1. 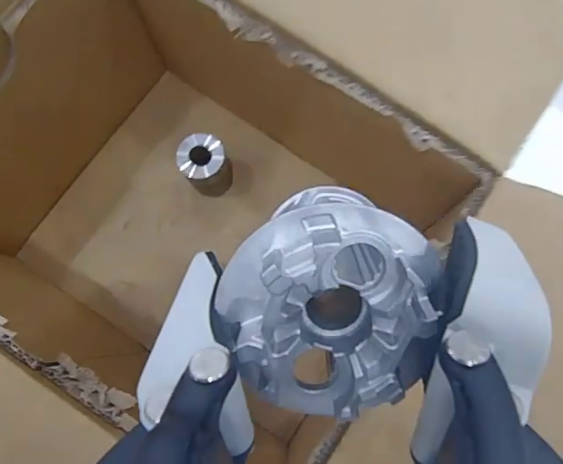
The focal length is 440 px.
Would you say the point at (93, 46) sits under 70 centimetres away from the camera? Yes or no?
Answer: Yes.
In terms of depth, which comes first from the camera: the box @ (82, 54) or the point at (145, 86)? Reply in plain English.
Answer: The box @ (82, 54) is the nearer one.
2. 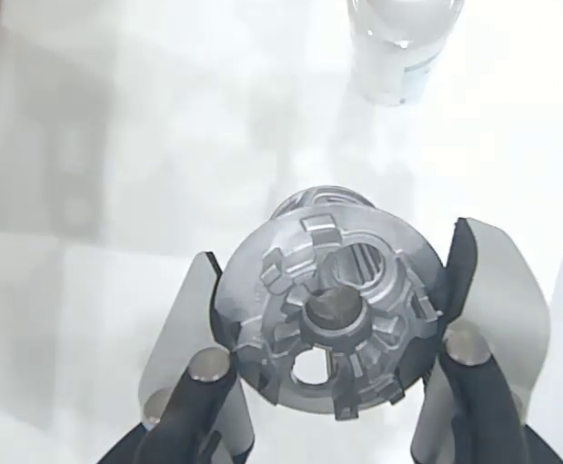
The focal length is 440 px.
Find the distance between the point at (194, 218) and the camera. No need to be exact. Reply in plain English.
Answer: Roughly 26 centimetres.
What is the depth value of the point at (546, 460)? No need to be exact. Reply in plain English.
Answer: I'd say 7 centimetres.
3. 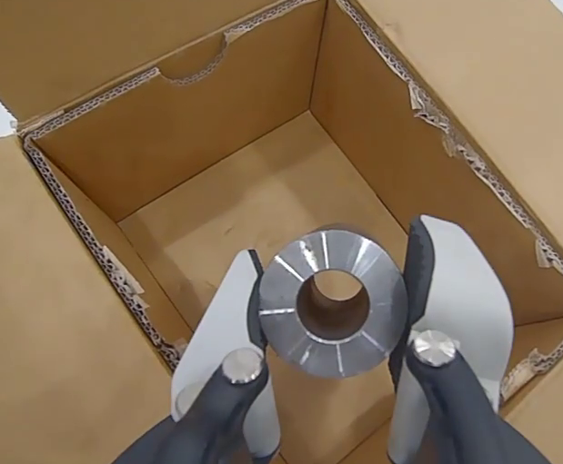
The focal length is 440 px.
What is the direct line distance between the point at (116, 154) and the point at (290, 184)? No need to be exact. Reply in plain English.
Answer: It's about 16 centimetres.
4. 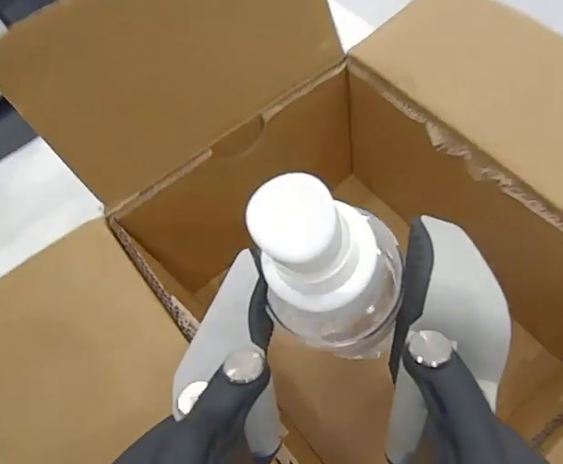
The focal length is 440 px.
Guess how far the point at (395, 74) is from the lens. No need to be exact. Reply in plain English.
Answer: The camera is 34 centimetres from the point at (395, 74).
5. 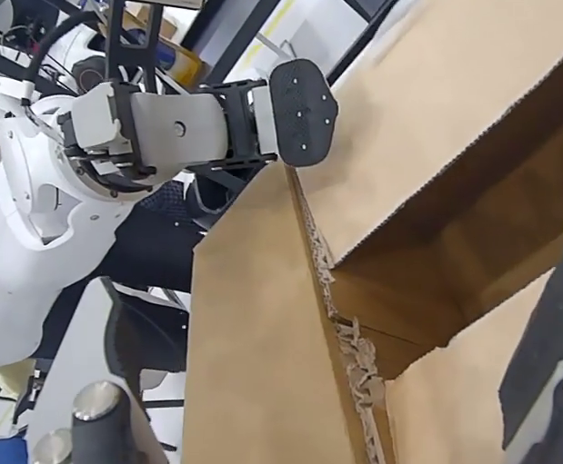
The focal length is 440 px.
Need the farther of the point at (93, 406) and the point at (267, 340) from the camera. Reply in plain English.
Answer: The point at (267, 340) sits farther back.
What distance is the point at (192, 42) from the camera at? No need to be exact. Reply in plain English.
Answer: Roughly 95 centimetres from the viewpoint.
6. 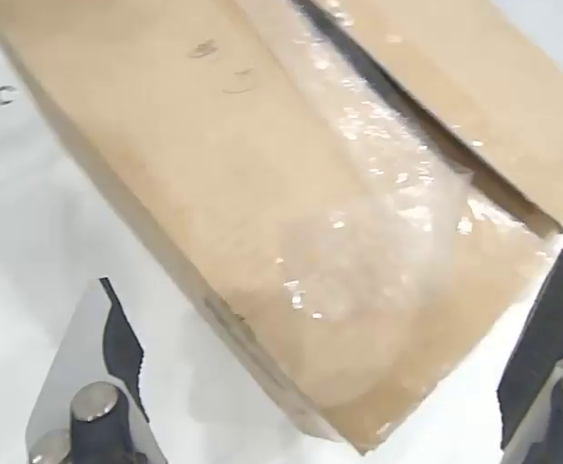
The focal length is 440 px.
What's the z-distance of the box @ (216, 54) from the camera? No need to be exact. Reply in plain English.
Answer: Somewhere near 22 centimetres.
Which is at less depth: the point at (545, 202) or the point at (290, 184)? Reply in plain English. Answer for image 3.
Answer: Should be the point at (545, 202).
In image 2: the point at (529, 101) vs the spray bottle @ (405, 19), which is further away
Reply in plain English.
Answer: The point at (529, 101) is further away.
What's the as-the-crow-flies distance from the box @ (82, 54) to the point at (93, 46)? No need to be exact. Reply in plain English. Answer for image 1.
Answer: Straight line: 1 centimetre.
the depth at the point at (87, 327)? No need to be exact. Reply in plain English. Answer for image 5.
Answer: Looks like 10 centimetres.
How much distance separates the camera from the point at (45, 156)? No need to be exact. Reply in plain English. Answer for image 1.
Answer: Approximately 37 centimetres.
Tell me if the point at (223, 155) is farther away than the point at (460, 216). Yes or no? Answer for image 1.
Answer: Yes.
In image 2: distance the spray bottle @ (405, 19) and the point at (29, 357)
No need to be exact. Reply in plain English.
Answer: Just about 29 centimetres.
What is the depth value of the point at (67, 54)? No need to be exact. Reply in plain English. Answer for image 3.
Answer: Around 26 centimetres.
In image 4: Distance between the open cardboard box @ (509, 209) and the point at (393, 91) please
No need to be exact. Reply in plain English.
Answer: Roughly 13 centimetres.
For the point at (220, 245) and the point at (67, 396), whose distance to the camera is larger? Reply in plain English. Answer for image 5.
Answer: The point at (220, 245) is more distant.
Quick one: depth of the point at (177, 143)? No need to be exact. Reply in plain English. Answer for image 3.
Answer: Maybe 37 centimetres.
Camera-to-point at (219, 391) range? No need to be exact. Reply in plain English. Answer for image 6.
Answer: I'd estimate 31 centimetres.
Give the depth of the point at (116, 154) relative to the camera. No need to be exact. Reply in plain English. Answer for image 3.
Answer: 34 centimetres from the camera.
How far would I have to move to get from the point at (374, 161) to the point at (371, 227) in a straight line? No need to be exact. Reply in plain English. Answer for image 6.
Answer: Straight line: 3 centimetres.
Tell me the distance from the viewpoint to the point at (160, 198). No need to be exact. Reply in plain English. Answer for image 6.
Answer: The depth is 19 centimetres.
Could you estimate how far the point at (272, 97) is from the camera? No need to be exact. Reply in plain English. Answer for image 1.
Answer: The camera is 34 centimetres from the point at (272, 97).
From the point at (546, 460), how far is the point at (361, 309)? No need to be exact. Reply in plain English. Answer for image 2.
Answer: Looks like 5 centimetres.
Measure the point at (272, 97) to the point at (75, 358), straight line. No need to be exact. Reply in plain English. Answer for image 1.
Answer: I get 22 centimetres.
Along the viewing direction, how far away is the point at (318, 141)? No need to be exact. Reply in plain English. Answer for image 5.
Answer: 25 centimetres or so.
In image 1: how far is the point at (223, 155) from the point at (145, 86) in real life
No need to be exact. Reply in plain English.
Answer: It's about 12 centimetres.
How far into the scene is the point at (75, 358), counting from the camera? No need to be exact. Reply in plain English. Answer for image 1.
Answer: Roughly 28 centimetres from the viewpoint.
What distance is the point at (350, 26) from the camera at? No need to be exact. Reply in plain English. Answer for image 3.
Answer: Depth: 32 centimetres.
